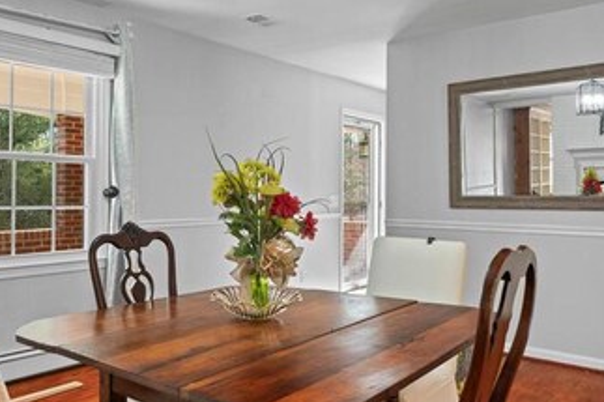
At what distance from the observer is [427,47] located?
4661 mm

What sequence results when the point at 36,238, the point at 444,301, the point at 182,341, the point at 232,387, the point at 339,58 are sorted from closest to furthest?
1. the point at 232,387
2. the point at 182,341
3. the point at 444,301
4. the point at 36,238
5. the point at 339,58

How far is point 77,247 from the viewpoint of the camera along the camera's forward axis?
3798 millimetres

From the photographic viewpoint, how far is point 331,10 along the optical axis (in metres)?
4.03

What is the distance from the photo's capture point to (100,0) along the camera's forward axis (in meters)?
3.71

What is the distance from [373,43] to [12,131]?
2.93 metres

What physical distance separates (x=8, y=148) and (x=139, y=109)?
1001 mm

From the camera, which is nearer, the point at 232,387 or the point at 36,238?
the point at 232,387

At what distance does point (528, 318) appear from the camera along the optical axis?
154 centimetres

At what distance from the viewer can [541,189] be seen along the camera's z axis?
13.7 ft

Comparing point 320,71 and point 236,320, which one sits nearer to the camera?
point 236,320

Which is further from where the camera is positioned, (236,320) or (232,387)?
(236,320)

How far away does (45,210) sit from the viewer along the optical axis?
3.61 meters

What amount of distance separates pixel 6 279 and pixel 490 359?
2.93m

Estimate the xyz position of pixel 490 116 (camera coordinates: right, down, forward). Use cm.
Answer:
(134, -61, 438)

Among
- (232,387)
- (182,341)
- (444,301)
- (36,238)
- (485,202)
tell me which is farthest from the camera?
(485,202)

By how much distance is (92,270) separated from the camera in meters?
2.20

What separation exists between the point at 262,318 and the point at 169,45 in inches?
120

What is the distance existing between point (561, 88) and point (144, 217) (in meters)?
2.97

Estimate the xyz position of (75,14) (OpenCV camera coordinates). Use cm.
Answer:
(-147, -121, 367)

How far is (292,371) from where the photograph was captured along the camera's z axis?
1.40 m

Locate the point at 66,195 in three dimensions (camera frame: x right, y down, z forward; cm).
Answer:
(-157, -4, 375)

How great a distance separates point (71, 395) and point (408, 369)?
2.41 meters
